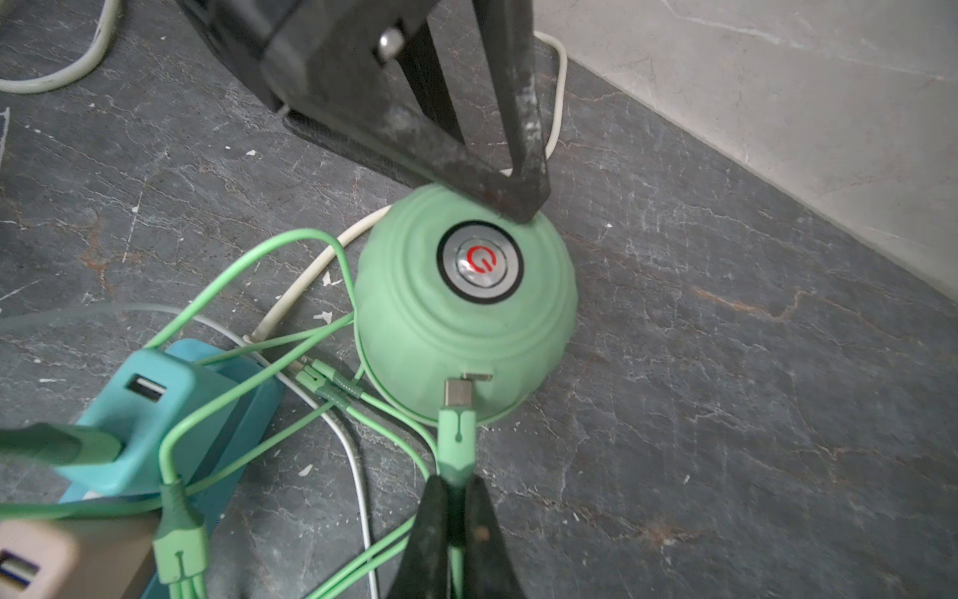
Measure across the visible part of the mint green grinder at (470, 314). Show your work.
Actual span ≈ 7.2 cm
Opposite edges: (356, 283), (567, 341)
Span in the image = sqrt((567 - 356)^2 + (341 - 283)^2) = 219 px
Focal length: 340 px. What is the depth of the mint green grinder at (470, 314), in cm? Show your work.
Depth = focal length * actual span / span in the image = 340 * 7.2 / 219 = 11.2 cm
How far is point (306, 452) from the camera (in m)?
0.179
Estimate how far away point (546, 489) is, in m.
0.191
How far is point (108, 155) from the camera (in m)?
0.223
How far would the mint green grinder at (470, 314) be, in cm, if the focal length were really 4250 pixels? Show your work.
Depth = focal length * actual span / span in the image = 4250 * 7.2 / 219 = 139.7 cm
